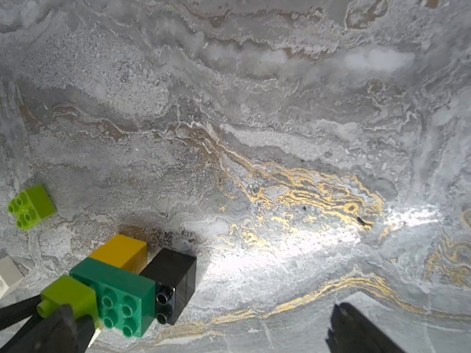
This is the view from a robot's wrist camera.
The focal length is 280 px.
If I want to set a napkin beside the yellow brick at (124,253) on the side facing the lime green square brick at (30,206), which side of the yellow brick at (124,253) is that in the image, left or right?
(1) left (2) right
1

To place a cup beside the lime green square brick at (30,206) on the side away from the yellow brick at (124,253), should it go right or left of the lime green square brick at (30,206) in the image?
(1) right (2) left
2

